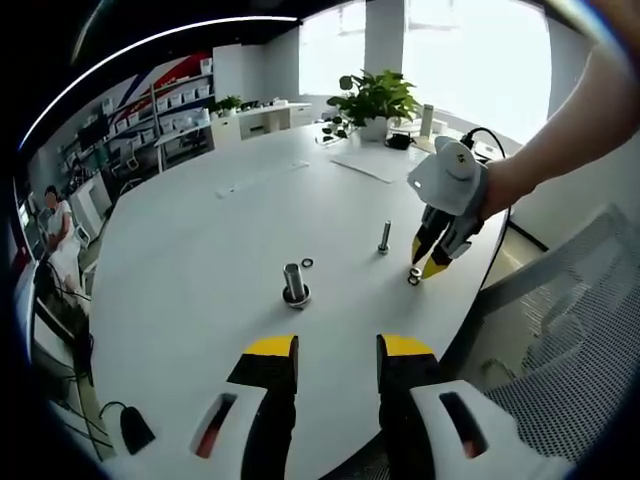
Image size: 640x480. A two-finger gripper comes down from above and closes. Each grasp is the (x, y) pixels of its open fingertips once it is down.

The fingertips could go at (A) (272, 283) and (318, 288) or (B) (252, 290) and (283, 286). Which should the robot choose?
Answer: A

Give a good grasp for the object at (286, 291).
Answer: [[279, 289], [311, 282]]

